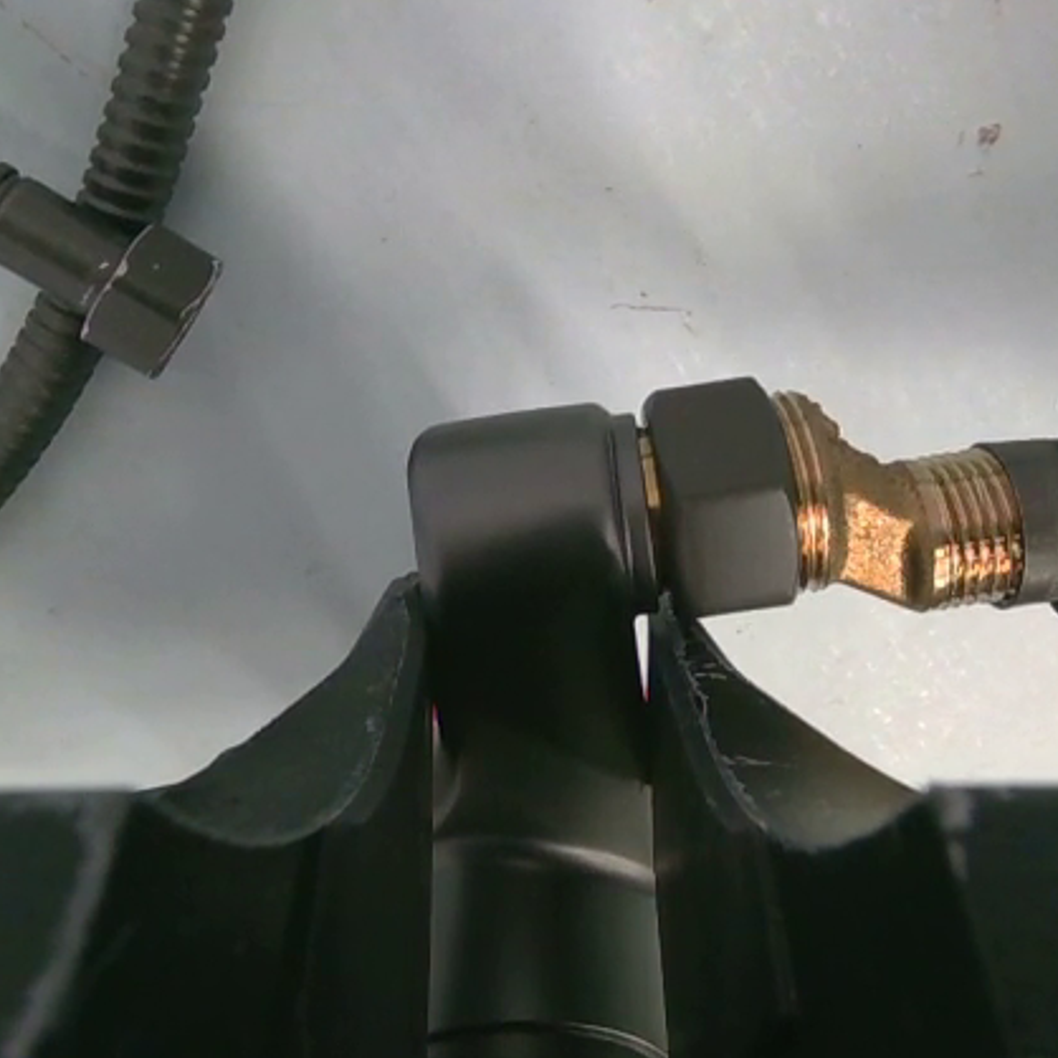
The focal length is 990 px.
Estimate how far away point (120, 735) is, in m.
0.218
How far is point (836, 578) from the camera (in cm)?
12.0
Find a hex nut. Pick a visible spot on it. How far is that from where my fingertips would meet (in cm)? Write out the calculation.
Where the fingertips would meet: at (560, 594), depth ≈ 14.9 cm
Hex nut: at (730, 550), depth ≈ 11.4 cm
Ahead = object depth - fingertip depth = 11.4 - 14.9 = -3.5 cm
Right of the fingertips ≈ 2.0 cm
Down from the fingertips ≈ -0.9 cm
Total distance = √(ahead² + right² + down²) = √((-3.5)² + 2.0² + (-0.9)²) = 4.1 cm
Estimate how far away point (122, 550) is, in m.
0.200
